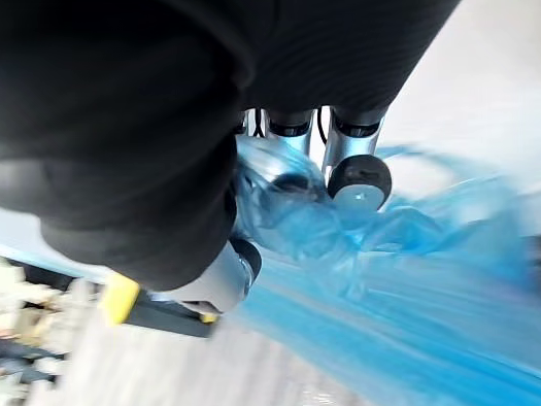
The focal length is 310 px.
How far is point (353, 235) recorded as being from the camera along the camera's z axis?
15.8 cm

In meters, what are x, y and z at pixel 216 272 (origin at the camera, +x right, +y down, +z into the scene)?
(-0.016, 0.021, 0.091)

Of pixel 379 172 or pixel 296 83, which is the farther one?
pixel 379 172

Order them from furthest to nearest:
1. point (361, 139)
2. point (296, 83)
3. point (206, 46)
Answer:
point (361, 139), point (296, 83), point (206, 46)

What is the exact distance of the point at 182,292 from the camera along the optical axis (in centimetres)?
8.3

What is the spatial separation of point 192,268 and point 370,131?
7.3 centimetres

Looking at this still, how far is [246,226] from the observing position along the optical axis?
118 millimetres

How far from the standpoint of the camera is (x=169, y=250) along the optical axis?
0.070m

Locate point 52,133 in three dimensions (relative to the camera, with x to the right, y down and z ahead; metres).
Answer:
(-0.033, -0.011, 0.047)

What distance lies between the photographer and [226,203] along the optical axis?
82 mm

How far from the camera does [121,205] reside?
6.0cm

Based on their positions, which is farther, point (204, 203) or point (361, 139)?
point (361, 139)

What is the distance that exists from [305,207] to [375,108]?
0.157 feet

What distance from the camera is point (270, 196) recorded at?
12.1 centimetres

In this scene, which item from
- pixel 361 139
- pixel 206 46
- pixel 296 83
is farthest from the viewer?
pixel 361 139

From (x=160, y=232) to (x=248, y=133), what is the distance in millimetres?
48

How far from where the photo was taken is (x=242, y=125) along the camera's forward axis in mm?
96

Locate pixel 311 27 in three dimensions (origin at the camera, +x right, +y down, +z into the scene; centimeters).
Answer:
(0.8, -3.5, 6.4)

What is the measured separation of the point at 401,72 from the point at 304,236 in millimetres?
76

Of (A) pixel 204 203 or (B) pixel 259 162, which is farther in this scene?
(B) pixel 259 162

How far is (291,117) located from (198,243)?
49 mm

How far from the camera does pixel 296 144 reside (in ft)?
0.359

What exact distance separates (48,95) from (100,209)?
2.3cm
